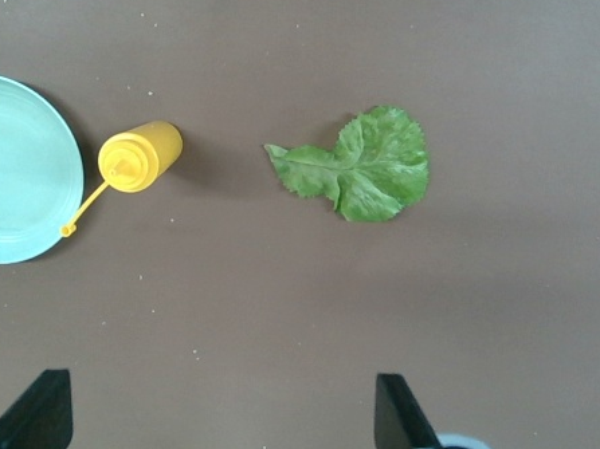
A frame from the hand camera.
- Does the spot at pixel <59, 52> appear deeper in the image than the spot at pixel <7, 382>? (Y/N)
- N
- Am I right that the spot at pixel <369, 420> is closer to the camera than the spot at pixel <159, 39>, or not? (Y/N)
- N
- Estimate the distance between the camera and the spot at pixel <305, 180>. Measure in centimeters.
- 54.3 centimeters
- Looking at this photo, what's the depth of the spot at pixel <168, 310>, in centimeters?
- 58.3 centimeters
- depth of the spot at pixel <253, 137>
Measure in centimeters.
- 53.5 centimeters
